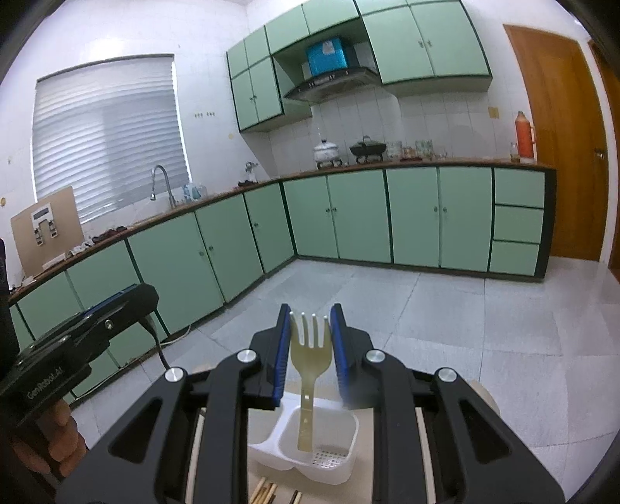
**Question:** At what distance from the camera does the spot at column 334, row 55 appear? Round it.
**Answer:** ~5 ft.

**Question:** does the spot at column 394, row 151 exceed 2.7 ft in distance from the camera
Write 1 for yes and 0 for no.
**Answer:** 1

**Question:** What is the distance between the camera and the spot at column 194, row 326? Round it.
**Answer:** ~5 ft.

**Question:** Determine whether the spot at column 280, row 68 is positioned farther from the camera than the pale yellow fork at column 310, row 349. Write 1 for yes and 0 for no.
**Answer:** 1

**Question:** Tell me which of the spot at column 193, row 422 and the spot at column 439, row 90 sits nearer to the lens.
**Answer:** The spot at column 193, row 422.

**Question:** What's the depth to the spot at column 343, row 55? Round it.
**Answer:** ~5 ft.

